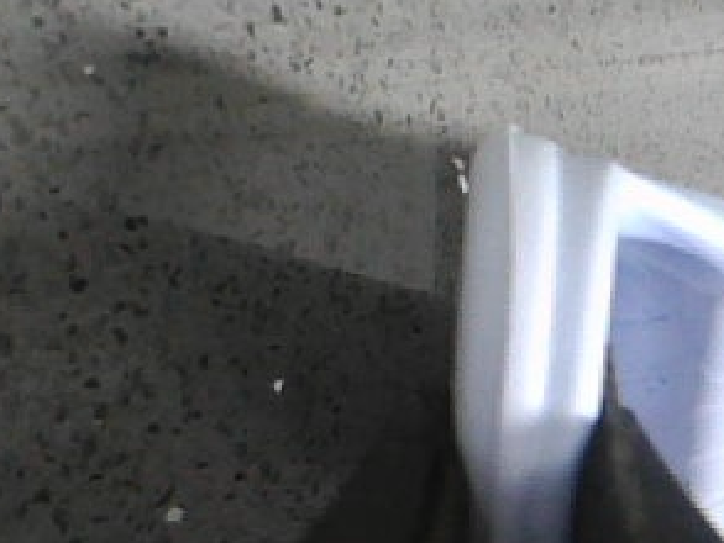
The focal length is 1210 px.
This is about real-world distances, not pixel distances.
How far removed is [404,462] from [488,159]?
0.036 metres

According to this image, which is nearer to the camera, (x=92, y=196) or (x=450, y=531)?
(x=450, y=531)

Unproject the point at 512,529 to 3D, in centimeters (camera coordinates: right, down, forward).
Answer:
(1.4, 2.4, 11.1)

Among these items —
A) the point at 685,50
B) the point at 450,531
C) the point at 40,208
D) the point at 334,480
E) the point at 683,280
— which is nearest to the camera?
the point at 450,531

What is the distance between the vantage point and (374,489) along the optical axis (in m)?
0.102

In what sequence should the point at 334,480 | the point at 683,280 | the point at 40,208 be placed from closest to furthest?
the point at 40,208 < the point at 683,280 < the point at 334,480

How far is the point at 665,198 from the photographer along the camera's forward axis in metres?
0.144

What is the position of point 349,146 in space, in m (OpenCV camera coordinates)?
(-0.002, -0.022, 0.217)

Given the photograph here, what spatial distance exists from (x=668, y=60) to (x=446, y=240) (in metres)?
0.144

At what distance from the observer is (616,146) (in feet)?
1.042

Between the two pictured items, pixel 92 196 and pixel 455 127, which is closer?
pixel 92 196

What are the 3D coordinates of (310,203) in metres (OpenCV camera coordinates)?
(-0.009, -0.011, 0.207)

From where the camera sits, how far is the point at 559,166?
12.3cm

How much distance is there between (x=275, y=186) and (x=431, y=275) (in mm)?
50

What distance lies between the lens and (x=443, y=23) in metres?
0.245

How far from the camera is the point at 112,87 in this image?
172 mm

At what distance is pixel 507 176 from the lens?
122mm

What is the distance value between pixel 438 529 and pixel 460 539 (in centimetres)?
1.1

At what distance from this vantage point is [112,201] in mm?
171

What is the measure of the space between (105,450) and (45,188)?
0.117 ft

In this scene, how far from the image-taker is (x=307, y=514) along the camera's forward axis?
20.4cm

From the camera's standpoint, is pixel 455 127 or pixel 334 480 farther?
pixel 455 127

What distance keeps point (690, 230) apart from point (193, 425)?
0.258 ft
